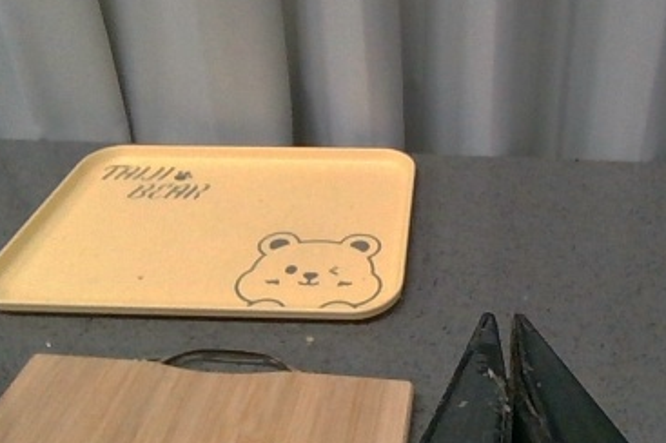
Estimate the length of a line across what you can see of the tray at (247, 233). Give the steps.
Physical size ≈ 31.6 cm
Opposite edges: (21, 227), (406, 235)
Size in the image = √((406 - 21)² + (235 - 227)²) = 385 px
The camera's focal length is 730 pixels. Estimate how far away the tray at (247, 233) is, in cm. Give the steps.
Distance from the camera = focal length × physical size / size in the image = 730 × 31.6 / 385 = 59.9 cm
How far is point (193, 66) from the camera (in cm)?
67.0
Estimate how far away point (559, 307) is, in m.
0.516
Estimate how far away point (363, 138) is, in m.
0.709
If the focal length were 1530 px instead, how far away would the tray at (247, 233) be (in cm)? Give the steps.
Distance from the camera = focal length × physical size / size in the image = 1530 × 31.6 / 385 = 125.6 cm
